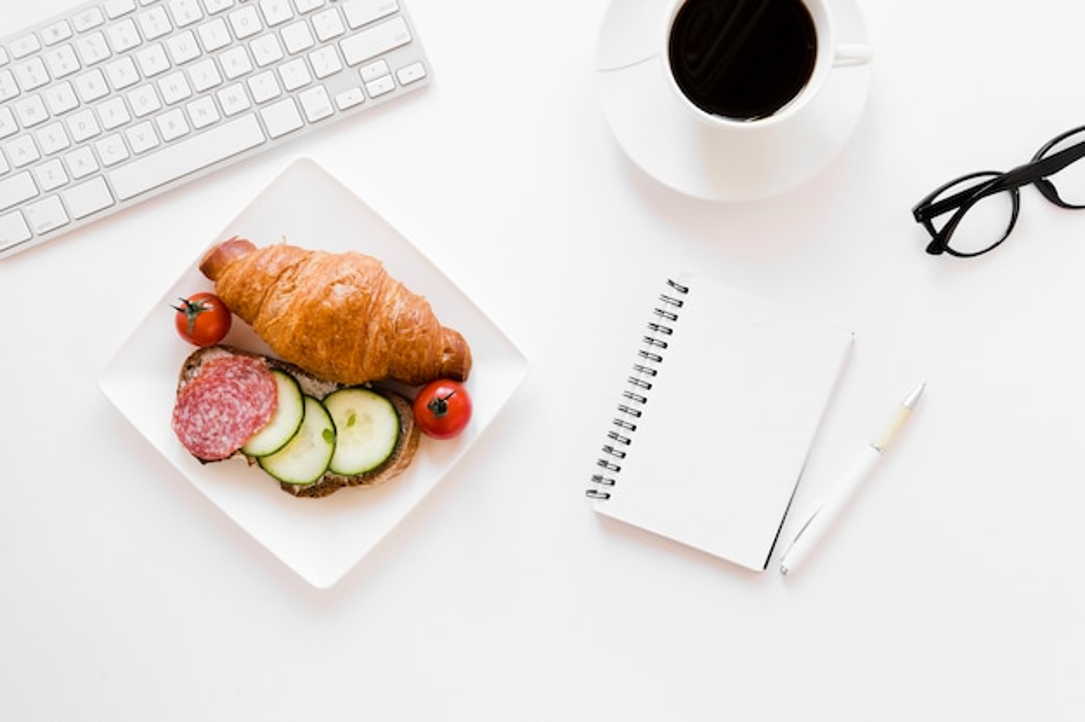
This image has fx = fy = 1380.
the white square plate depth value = 31.8 inches
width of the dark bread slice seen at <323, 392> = 2.7 inches
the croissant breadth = 2.8 inches
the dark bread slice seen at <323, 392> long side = 5.5 inches
